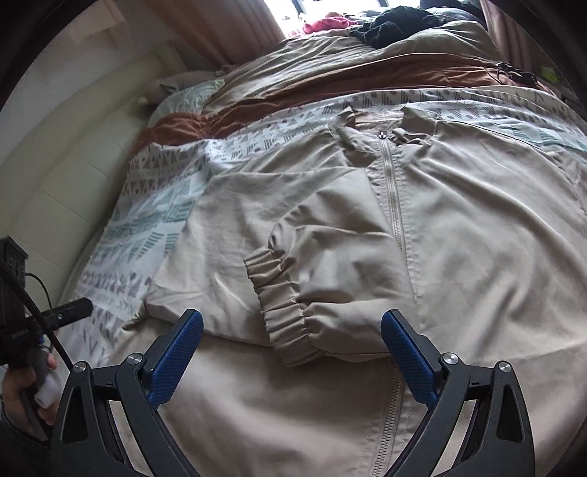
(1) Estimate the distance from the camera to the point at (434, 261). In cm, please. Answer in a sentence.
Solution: The z-distance from the camera to the point at (434, 261) is 17.0 centimeters.
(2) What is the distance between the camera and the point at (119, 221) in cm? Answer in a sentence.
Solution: The point at (119, 221) appears at a camera distance of 61.1 centimeters.
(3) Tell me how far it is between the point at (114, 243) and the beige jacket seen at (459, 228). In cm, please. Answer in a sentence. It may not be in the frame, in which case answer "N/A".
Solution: In the real scene, the point at (114, 243) and the beige jacket seen at (459, 228) are separated by 82.8 centimeters, point to point.
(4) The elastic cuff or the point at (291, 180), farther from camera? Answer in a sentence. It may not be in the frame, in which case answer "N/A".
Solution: Seen from the camera, of the elastic cuff and the point at (291, 180) the further one is the point at (291, 180).
